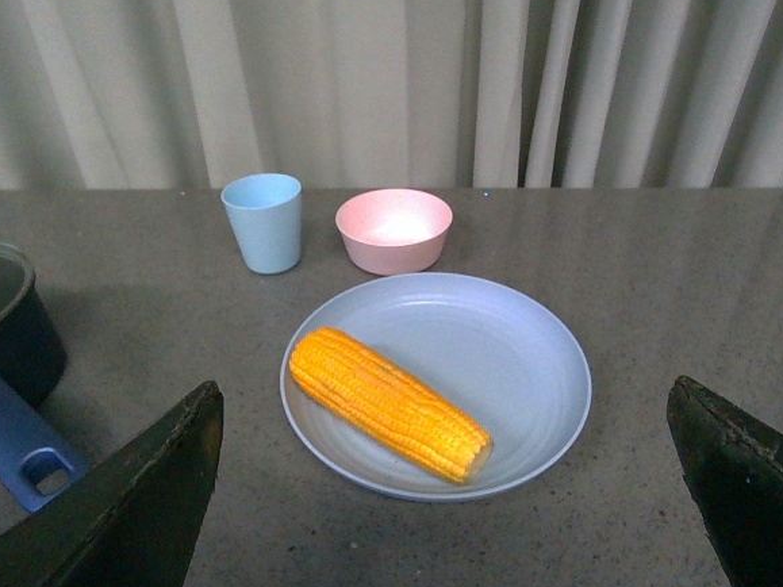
<question>Does the cup appear somewhere other than right of the photo's centre?</question>
<answer>Yes</answer>
<question>Which direction, left or right, would the cup travel in this view if relocated farther from the gripper on the same side?</question>
<answer>Left</answer>
